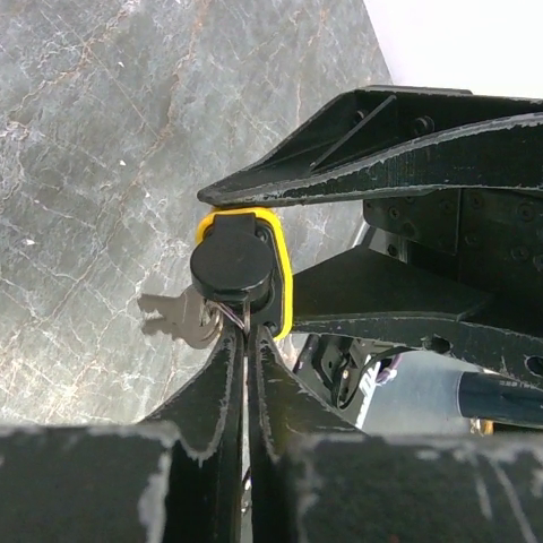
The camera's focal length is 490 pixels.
end effector to the silver key seen at column 196, row 317 axial - 0.007 m.
required lateral move for the silver key seen at column 196, row 317 - Left.
